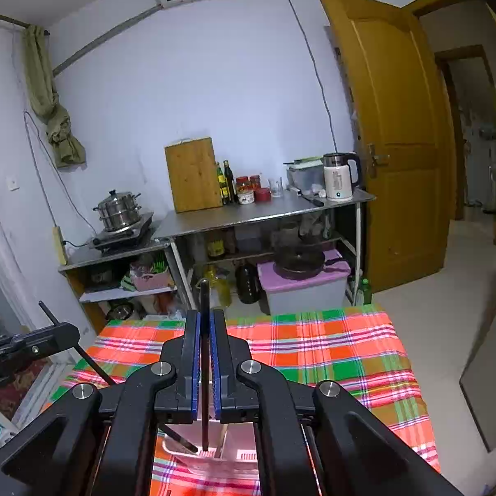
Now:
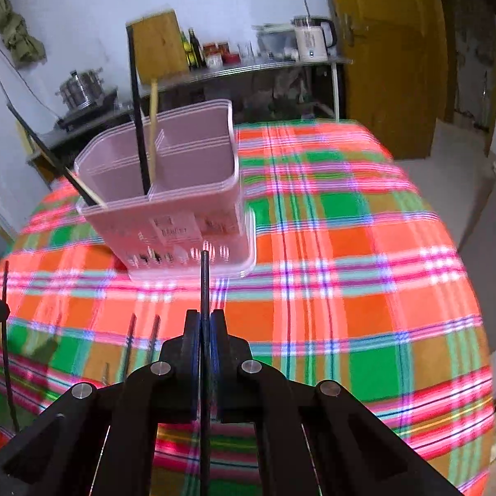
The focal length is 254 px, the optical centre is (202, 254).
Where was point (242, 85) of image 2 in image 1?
[270, 223]
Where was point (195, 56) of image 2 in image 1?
[228, 190]
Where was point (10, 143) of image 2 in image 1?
[45, 249]
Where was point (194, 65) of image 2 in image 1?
[227, 198]
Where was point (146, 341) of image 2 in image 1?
out of view
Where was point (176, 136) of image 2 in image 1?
hidden
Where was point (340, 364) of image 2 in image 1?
out of view
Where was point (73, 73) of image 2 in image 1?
[112, 193]
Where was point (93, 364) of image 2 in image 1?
out of view
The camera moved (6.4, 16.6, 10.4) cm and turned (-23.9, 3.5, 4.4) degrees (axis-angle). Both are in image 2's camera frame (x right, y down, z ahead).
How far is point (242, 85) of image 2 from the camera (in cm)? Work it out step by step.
Match in image 1: (270, 223)
Lens distortion: too large to triangulate
Depth by eye ≈ 126.3 cm
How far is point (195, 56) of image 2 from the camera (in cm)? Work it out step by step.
Match in image 1: (228, 190)
Lens distortion: too large to triangulate
Depth by eye ≈ 116.0 cm
